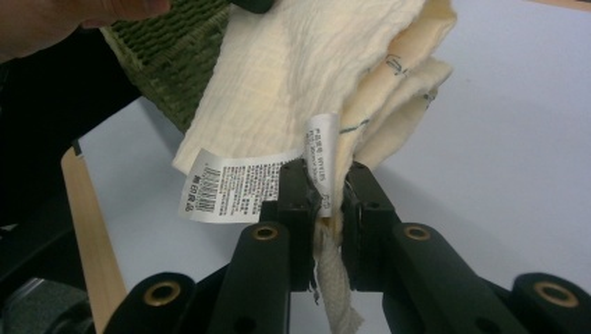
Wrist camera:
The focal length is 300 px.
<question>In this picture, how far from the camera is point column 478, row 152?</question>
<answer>Around 0.246 metres</answer>
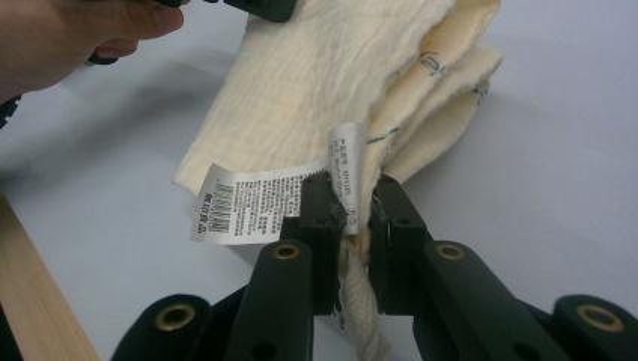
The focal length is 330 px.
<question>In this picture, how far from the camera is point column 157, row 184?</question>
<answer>Around 0.227 metres</answer>
